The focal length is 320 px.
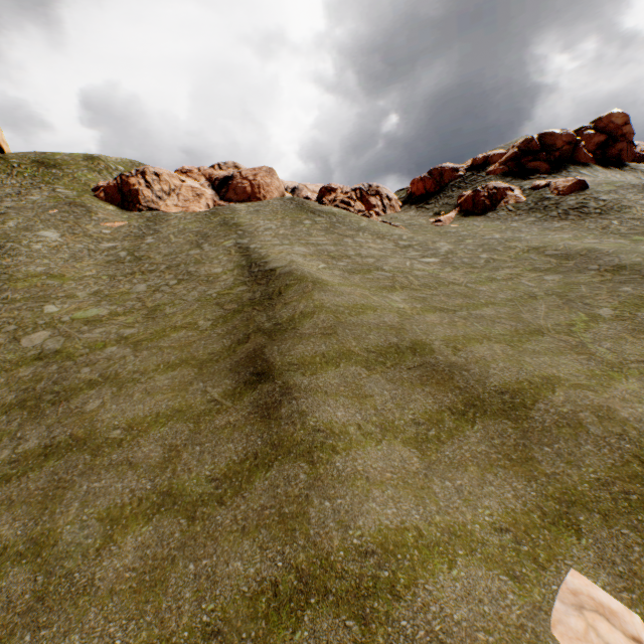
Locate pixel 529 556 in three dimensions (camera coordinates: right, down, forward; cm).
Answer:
(418, 473, 648)

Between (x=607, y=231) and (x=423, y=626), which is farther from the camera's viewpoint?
(x=607, y=231)

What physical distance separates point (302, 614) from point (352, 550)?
131 centimetres

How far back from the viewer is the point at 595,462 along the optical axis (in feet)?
26.5

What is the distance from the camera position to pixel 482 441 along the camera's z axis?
9.06 meters

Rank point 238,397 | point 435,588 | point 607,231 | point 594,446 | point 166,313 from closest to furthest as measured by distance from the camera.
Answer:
point 435,588 < point 594,446 < point 238,397 < point 166,313 < point 607,231

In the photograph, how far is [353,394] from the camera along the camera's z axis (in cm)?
1046

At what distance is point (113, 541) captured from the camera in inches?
290

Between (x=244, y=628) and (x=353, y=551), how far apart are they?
225cm

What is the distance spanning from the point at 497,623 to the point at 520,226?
107 ft

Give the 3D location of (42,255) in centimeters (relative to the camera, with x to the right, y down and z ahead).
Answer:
(-2167, -519, 2498)

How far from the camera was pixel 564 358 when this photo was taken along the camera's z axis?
39.5ft

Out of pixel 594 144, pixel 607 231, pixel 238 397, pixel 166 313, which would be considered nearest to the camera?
pixel 238 397

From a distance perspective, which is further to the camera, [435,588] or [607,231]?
[607,231]

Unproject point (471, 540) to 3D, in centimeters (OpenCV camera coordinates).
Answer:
(308, 452, 664)

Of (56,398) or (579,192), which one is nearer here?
(56,398)

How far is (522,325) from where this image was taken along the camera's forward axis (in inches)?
569

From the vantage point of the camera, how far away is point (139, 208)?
131ft

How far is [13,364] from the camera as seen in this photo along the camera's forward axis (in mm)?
14500

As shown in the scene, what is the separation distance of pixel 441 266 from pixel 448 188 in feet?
96.2

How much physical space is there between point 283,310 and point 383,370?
5.97 metres

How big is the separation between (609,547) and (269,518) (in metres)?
7.05

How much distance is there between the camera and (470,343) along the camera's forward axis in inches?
506
